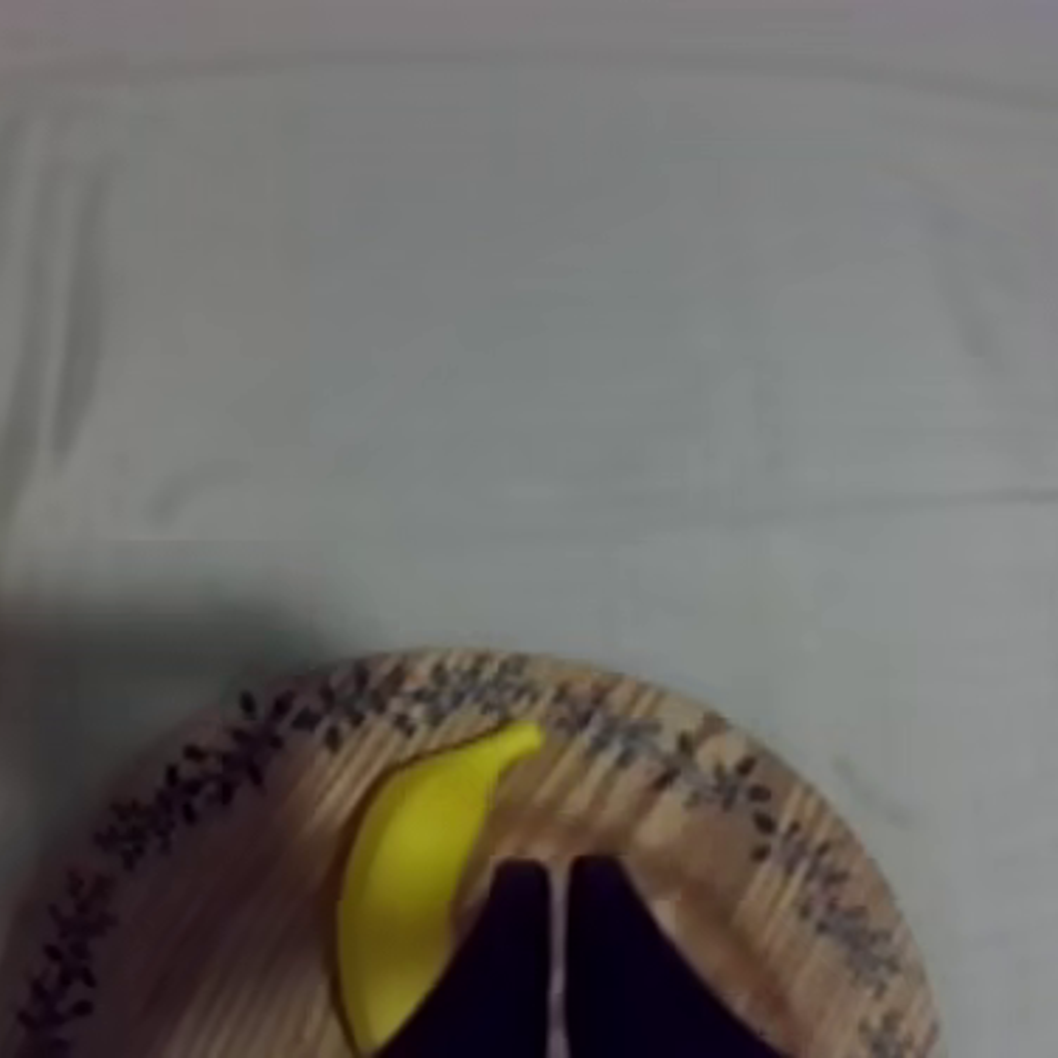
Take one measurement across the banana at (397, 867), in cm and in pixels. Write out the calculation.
True span ~ 4.2 cm
Opposite edges: (347, 846), (461, 895)
Apparent span = sqrt((461 - 347)**2 + (895 - 846)**2) = 124 px
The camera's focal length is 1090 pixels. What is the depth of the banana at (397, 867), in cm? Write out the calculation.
Distance from the camera = focal length * true span / apparent span = 1090 * 4.2 / 124 = 36.9 cm
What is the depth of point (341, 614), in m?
0.395
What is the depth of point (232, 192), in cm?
43.8
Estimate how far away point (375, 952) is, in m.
0.348
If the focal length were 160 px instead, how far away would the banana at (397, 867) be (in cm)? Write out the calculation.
Distance from the camera = focal length * true span / apparent span = 160 * 4.2 / 124 = 5.4 cm
